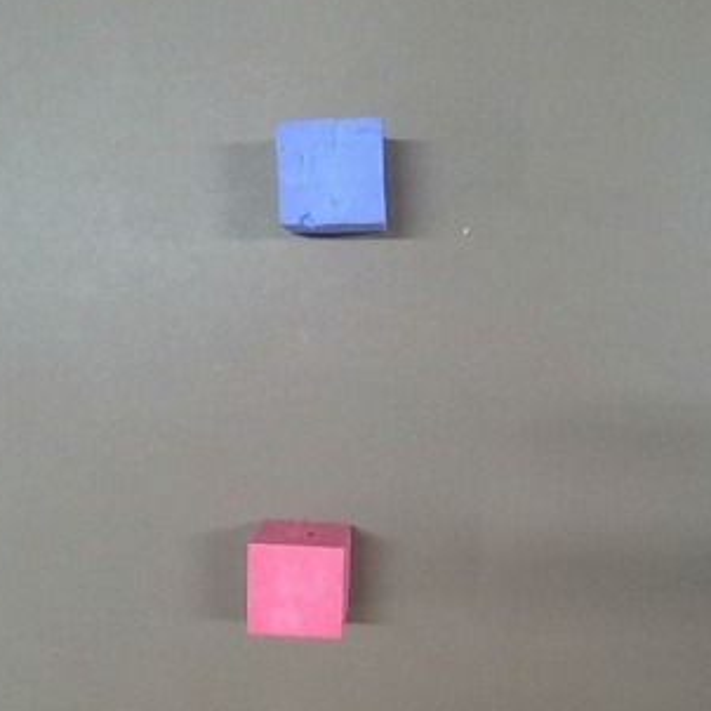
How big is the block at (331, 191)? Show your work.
Physical size: about 6.4 cm
Edge pixels: (328, 118), (334, 233)
Apparent size = sqrt((334 - 328)^2 + (233 - 118)^2) = 115 px
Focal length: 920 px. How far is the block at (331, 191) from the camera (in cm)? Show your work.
Depth = focal length * physical size / apparent size = 920 * 6.4 / 115 = 51.2 cm
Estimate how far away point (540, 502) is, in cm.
61.4
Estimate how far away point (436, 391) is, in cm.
60.3
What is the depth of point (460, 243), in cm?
58.7
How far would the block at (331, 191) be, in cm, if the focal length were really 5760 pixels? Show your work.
Depth = focal length * physical size / apparent size = 5760 * 6.4 / 115 = 320.6 cm
